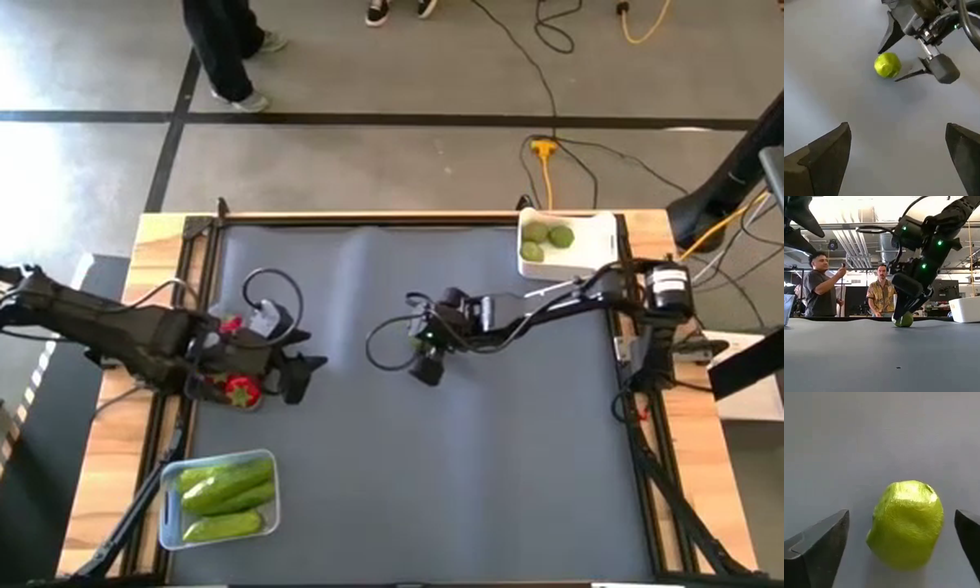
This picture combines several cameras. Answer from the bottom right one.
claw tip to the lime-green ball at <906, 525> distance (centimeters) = 1.2
